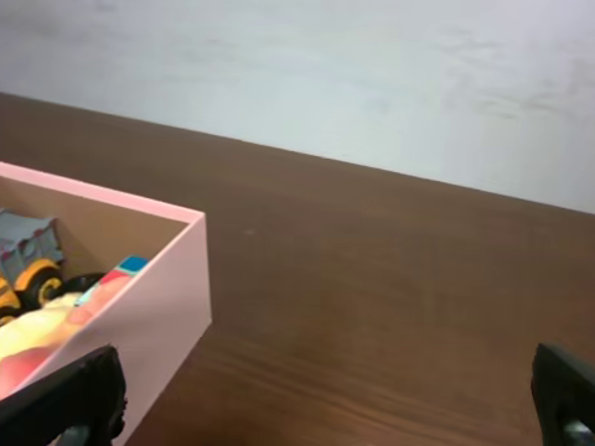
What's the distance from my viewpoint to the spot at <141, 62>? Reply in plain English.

It's roughly 0.656 m from the lens.

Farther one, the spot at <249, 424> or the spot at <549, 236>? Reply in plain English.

The spot at <549, 236> is further away.

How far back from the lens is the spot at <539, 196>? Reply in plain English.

0.565 m from the camera.

